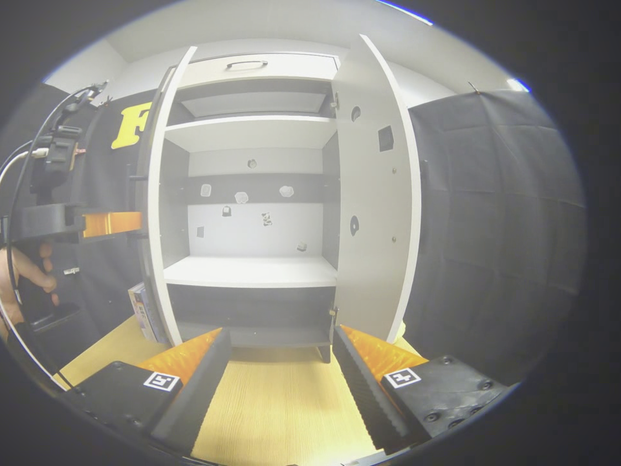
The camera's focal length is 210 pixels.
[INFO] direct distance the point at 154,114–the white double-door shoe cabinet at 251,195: 44 cm.
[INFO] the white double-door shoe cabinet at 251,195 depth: 68 cm.
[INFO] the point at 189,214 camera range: 64 cm.
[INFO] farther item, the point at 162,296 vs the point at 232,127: The point at 232,127.
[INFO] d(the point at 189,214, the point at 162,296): 44 cm.
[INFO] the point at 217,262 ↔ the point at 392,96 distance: 63 cm.
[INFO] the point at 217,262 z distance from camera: 58 cm.
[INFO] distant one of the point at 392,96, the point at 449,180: The point at 449,180.
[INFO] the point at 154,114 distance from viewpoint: 31 cm.
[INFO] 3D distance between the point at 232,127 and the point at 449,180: 104 cm.
